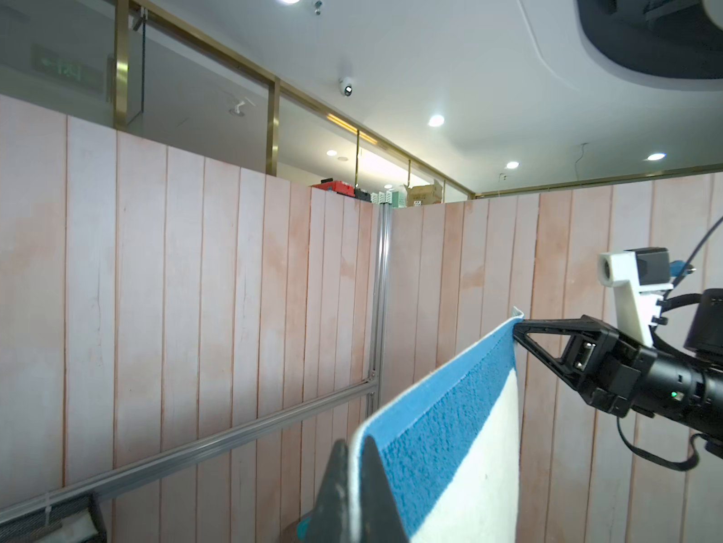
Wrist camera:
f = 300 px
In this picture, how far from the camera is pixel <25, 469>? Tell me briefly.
Looks like 43.8 cm.
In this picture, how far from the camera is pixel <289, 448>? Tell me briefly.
Looks like 80.7 cm.
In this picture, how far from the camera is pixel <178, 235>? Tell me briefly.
Looks like 58.8 cm.
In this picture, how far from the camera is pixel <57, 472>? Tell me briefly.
Looks like 46.5 cm.
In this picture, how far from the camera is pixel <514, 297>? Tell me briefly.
Looks like 78.6 cm.
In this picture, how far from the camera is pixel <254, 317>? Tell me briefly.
Looks like 71.8 cm.
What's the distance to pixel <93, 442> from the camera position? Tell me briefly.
49.8 cm, roughly.
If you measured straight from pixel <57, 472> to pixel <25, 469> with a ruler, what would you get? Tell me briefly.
Somewhere around 4.0 cm.
